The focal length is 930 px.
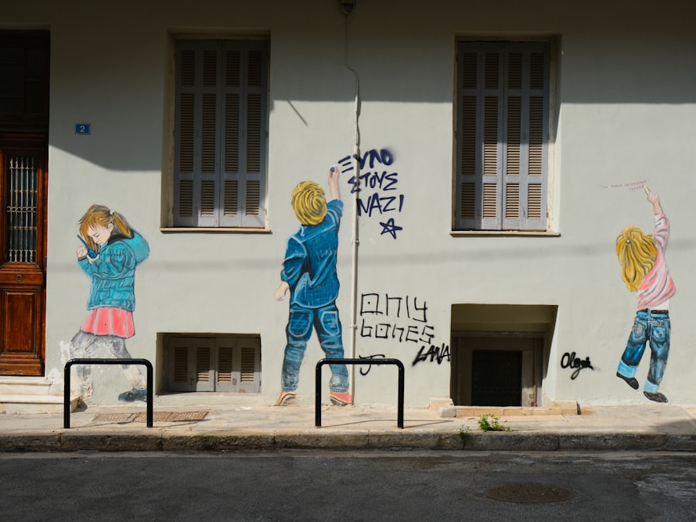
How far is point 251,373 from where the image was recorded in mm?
10449

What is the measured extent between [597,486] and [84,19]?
23.3 ft

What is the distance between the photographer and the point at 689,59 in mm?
9933

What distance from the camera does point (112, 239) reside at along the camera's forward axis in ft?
33.3

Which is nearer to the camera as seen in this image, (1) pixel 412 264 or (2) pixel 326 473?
(2) pixel 326 473

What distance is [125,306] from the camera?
33.3 feet

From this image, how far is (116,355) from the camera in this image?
10.2 meters

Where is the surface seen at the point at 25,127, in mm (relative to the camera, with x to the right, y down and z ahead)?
(-3597, -1485, 10389)

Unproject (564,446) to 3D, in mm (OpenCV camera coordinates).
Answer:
(2013, 1722, 8562)

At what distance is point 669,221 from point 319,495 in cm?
530

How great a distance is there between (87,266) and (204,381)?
1819 millimetres

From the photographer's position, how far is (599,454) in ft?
27.5

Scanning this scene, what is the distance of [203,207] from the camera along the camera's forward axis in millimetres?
10419

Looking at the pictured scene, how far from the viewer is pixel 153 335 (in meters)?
10.1

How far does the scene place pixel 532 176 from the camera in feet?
33.9

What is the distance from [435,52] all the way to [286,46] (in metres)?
1.61

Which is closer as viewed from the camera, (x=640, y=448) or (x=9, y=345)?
(x=640, y=448)

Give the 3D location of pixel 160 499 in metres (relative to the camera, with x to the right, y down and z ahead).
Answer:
(-1.36, 1.74, 6.75)

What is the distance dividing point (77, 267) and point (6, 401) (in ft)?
5.20

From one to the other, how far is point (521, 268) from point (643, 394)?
1.91 metres

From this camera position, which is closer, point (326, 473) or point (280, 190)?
point (326, 473)
